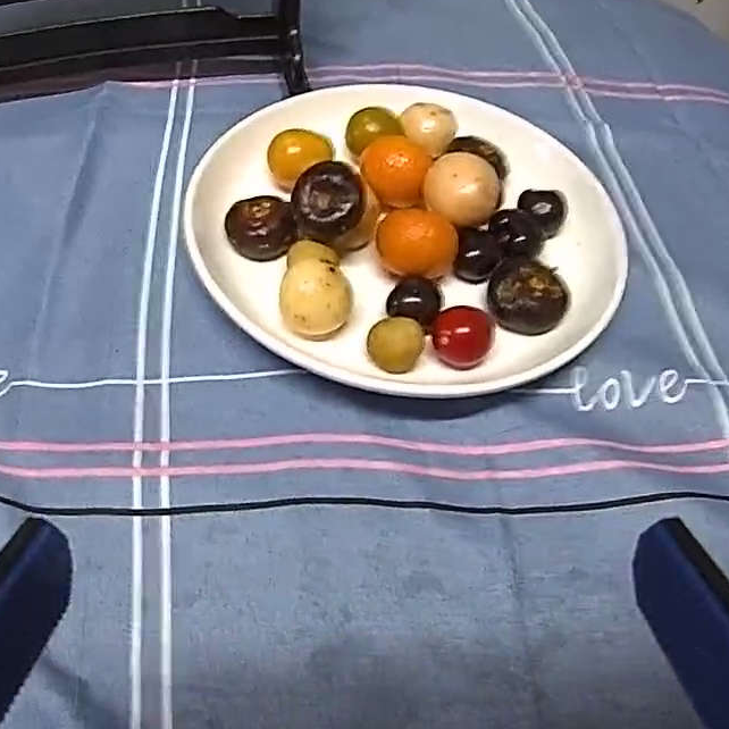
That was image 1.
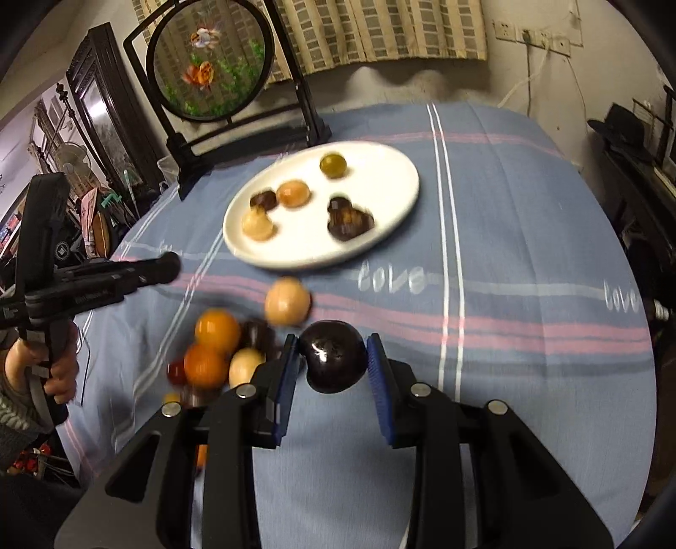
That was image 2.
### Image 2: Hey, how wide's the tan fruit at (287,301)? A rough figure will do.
44 mm

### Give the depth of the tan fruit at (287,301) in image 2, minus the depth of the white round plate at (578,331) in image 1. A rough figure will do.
-133 mm

